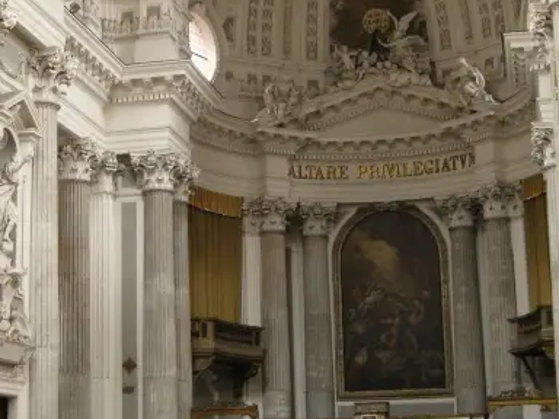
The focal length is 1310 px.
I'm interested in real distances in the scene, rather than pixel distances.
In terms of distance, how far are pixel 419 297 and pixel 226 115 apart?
650 centimetres

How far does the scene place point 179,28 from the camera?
27515mm

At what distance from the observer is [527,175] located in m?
30.1

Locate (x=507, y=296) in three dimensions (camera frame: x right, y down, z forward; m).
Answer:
(5.15, 1.95, 30.26)

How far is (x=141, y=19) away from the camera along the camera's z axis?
1053 inches

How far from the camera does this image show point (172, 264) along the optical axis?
87.1 ft

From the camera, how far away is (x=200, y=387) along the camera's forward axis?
29762 millimetres

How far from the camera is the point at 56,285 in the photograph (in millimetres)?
20449

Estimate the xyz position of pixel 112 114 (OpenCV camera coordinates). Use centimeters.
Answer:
(-339, -194, 2645)

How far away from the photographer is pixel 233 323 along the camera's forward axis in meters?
29.7

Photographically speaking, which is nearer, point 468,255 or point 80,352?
point 80,352

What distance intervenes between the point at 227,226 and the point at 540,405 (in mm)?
8581

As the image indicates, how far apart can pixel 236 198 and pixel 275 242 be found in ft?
4.64

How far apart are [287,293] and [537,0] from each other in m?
14.9

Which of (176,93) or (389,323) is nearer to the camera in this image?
(176,93)

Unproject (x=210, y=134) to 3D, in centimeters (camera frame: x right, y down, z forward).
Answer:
(-159, -173, 3015)

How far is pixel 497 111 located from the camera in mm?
30229

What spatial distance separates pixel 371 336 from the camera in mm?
32074

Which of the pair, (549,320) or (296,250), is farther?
(296,250)

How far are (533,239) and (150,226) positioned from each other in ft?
29.7

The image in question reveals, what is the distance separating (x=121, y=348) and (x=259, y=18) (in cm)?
1051
